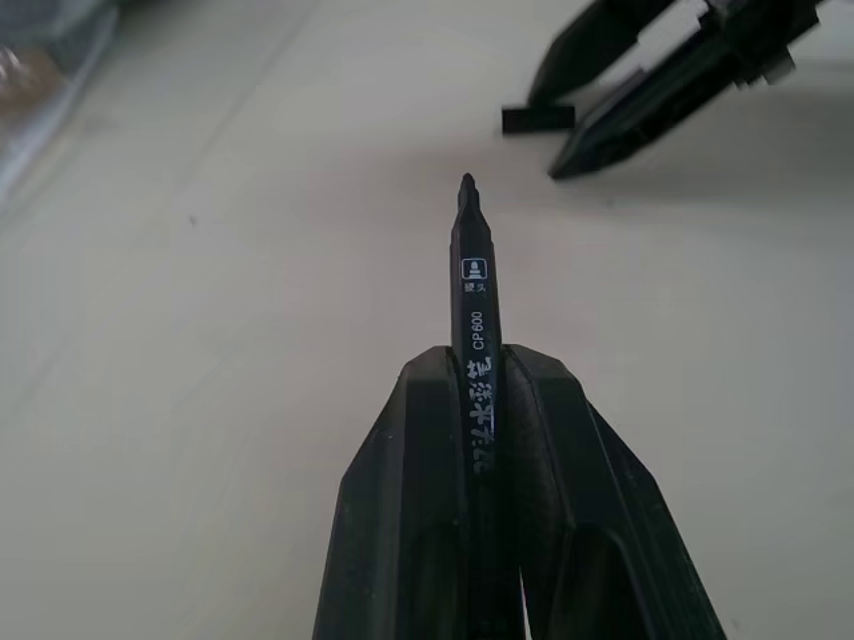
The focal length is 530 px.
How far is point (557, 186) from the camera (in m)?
0.20
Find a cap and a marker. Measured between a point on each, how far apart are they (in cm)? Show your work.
Cap: pixel (537, 120), depth ~ 23.0 cm
Marker: pixel (477, 286), depth ~ 9.7 cm
Gap across the image ~ 9.1 cm
Depth gap = 23.0 - 9.7 = 13.3 cm
Distance = sqrt(gap across the image**2 + depth gap**2) = sqrt(9.1**2 + 13.3**2) = 16.1 cm
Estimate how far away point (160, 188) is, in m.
0.25
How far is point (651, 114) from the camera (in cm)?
18.1
